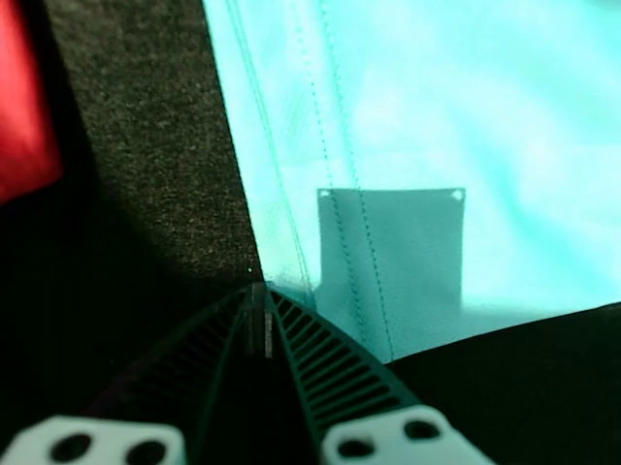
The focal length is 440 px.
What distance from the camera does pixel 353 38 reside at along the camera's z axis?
122 mm

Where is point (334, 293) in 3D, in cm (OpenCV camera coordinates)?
(1.1, 2.1, 13.9)

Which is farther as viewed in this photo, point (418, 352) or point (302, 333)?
point (418, 352)

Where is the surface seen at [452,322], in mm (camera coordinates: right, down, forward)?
(50, 32, 145)

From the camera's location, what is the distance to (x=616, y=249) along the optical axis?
0.136m

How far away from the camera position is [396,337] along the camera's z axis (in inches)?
5.68

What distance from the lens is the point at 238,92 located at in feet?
0.419

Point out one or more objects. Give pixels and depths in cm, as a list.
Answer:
- square label [393, 252]: 13.7 cm

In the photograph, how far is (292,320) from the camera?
11.4 cm

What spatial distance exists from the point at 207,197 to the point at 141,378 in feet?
0.201

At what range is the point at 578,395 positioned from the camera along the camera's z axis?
0.165 meters

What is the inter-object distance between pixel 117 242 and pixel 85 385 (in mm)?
60

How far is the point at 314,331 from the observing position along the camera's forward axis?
10.6 centimetres

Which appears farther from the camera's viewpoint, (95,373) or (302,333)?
(95,373)

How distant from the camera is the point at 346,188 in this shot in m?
0.132

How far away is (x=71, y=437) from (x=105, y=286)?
8.0 centimetres

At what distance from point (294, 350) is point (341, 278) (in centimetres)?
4.2
